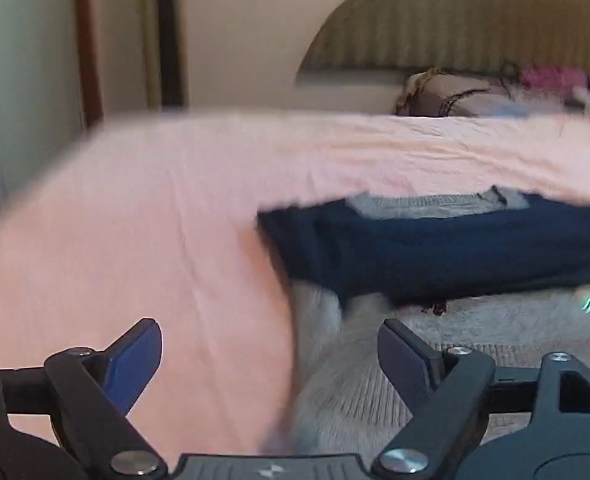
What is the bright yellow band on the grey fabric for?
The band on the grey fabric is dark navy blue, not bright yellow, and it looks like part of the cloth.
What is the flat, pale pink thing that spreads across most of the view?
A bedsheet
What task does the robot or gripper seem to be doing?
It seems to be folding or handling a piece of clothing on a bed.
Estimate how far the pink bedsheet located at (129, 201) lies from the fuzzy grey knit garment located at (522, 330) in the physical scene. I need it in meters. Use a full sentence.
The fuzzy grey knit garment located at (522, 330) and the pink bedsheet located at (129, 201) are 0.394 meters apart.
By what amount is the pink bedsheet located at (129, 201) deeper than the point at (349, 398) (meters)? Use a full sentence.
With the point at (349, 398) set to zero depth, the pink bedsheet located at (129, 201) sits at 0.235 meters.
